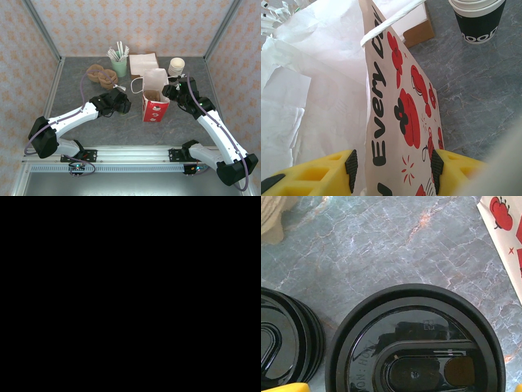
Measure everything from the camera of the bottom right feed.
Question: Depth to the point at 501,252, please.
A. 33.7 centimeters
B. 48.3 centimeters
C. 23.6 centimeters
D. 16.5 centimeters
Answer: C

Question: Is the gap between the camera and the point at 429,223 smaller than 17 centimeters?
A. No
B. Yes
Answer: A

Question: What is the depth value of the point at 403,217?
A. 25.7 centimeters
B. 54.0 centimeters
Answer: A

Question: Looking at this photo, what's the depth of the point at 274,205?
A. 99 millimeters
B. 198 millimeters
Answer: B

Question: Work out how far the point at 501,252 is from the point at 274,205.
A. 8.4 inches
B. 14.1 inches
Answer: A

